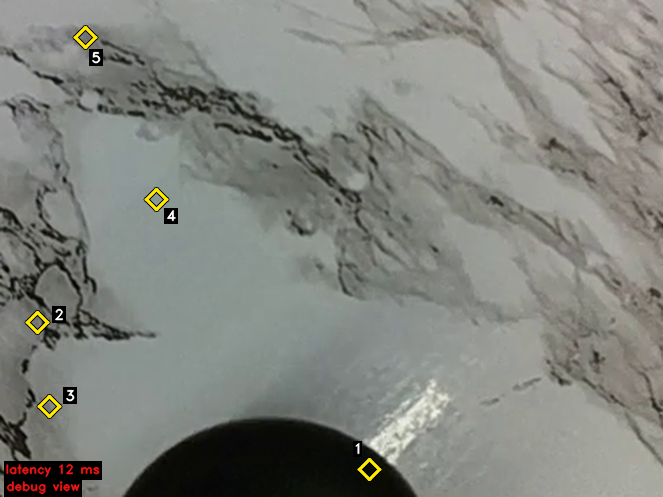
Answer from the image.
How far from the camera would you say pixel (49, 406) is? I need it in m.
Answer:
0.107m
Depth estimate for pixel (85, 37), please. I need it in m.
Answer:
0.141m
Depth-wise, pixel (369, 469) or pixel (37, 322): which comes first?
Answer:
pixel (369, 469)
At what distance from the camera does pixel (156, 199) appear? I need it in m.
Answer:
0.125m
